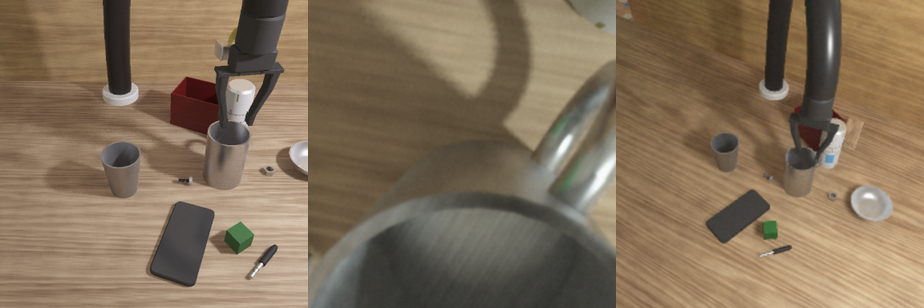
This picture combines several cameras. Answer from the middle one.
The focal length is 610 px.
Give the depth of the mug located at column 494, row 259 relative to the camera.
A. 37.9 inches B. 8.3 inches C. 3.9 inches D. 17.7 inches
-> B
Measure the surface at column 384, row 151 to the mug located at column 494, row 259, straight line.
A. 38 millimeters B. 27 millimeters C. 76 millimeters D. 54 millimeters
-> D
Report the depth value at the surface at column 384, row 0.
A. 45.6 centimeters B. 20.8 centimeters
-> B
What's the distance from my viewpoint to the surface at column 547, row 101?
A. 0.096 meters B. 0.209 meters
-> B
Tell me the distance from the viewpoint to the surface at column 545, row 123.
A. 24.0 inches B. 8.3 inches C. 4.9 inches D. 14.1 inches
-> B
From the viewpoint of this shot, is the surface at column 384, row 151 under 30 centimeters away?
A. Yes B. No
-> A
